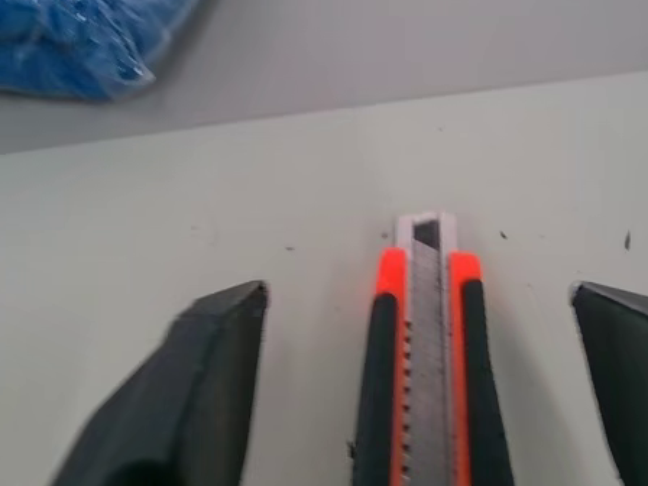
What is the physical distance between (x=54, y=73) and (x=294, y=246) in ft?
0.37

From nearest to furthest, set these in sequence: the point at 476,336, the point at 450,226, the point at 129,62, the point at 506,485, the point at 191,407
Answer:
1. the point at 191,407
2. the point at 506,485
3. the point at 476,336
4. the point at 450,226
5. the point at 129,62

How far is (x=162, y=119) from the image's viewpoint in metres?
0.22

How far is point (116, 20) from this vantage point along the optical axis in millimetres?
208

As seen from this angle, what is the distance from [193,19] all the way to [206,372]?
0.781 ft

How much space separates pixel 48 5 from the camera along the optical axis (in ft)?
0.65

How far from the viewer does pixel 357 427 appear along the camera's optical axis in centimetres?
10.4

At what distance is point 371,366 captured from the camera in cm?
11.4

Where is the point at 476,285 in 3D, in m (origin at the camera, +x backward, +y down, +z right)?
(-0.129, 0.010, 0.035)

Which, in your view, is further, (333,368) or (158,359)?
(333,368)

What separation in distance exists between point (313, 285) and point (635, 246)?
0.09 meters

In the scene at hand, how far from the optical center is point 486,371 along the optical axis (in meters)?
0.11

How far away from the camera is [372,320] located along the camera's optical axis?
0.409 feet

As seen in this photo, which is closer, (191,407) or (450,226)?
(191,407)

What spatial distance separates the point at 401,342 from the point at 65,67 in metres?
0.16

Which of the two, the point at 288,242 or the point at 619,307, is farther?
the point at 288,242

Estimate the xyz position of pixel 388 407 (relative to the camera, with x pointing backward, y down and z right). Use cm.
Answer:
(-10.6, 3.1, 1.2)

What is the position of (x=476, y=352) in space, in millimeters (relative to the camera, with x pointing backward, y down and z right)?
(-114, 22, 31)

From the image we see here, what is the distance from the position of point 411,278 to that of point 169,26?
0.503ft

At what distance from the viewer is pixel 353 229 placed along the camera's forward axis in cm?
16.6

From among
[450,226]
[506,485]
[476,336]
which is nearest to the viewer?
[506,485]

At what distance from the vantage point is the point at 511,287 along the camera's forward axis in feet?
0.48

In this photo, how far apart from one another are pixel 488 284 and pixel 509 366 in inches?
1.01
